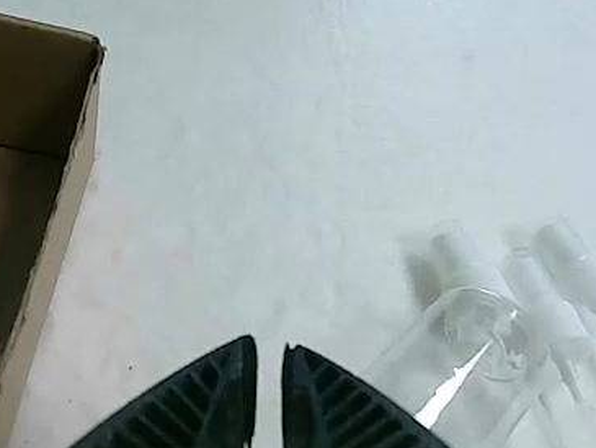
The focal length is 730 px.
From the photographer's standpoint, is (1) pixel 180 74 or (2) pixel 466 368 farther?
(1) pixel 180 74

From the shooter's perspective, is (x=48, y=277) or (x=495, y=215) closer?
(x=48, y=277)

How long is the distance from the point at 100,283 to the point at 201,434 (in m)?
0.13

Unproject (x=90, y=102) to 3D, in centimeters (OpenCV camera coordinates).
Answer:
(-6.1, -3.6, 21.9)

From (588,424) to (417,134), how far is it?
14.2 centimetres

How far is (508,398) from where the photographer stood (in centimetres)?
24.0

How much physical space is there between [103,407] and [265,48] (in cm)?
19.2

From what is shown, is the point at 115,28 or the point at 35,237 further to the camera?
the point at 115,28

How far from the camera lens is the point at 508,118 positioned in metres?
0.35

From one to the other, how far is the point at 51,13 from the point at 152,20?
0.140ft

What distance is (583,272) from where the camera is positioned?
270mm

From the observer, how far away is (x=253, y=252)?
25.9cm

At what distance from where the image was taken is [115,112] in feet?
0.95

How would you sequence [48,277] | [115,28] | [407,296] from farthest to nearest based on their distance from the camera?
[115,28] > [407,296] > [48,277]

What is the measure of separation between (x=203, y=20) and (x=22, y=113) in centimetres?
12.0

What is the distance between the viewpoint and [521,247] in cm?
29.4

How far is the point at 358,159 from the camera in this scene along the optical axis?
30.6 centimetres

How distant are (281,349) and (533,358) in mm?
85

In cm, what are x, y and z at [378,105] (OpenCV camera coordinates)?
(3.6, -5.3, 33.4)

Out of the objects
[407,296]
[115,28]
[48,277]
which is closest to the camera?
[48,277]

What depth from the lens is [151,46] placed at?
1.059ft

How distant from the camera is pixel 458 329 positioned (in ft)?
0.82

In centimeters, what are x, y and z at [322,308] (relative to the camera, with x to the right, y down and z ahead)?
(0.8, 2.9, 25.0)
